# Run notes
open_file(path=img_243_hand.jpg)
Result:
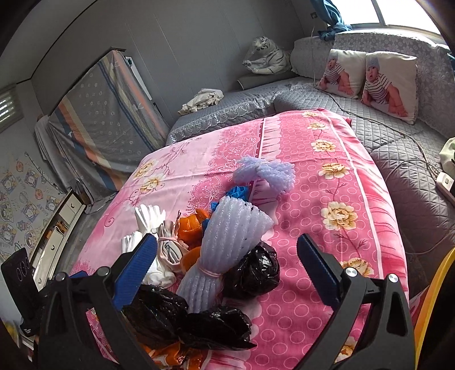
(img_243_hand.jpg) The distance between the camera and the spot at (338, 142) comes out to 11.7 inches.
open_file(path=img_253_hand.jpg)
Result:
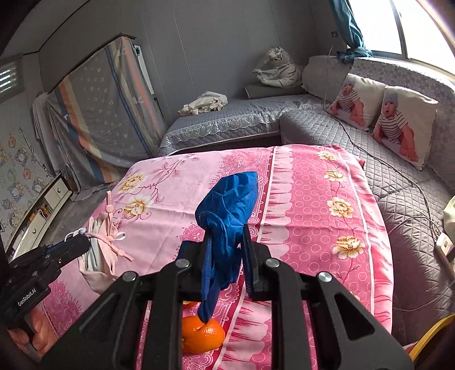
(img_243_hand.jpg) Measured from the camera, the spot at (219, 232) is 6.0 inches away.
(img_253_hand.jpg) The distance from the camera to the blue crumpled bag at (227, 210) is 4.7 inches.
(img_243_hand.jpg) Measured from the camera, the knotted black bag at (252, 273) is 5.6 inches away.
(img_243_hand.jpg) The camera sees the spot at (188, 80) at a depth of 75.8 inches.
